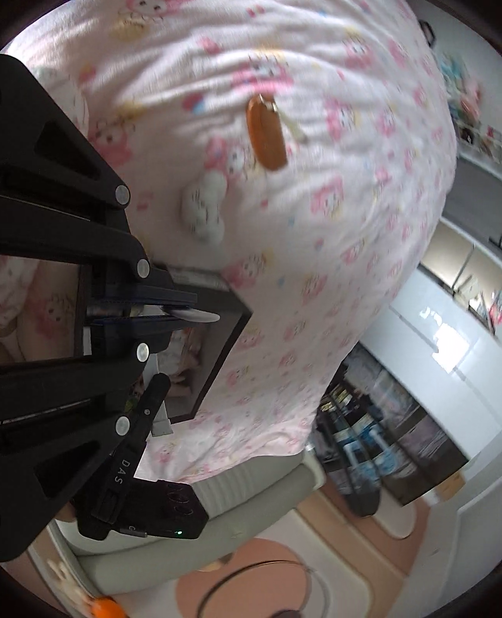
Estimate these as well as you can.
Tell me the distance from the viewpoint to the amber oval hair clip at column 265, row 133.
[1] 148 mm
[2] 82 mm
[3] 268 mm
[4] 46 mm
3
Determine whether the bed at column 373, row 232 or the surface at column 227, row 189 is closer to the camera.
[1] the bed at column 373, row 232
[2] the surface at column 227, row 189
2
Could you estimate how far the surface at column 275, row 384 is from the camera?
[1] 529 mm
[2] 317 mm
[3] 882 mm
3
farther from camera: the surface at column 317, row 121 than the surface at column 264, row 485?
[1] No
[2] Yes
1
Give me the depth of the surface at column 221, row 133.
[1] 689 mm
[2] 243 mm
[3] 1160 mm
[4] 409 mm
2
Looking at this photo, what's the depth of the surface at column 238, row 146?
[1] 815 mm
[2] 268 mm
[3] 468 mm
2
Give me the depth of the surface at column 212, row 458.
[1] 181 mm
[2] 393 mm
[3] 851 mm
3
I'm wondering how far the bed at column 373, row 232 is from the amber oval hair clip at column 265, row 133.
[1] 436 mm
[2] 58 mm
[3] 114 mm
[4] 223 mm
1
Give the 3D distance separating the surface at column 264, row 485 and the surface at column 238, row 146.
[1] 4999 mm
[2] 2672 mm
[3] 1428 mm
3
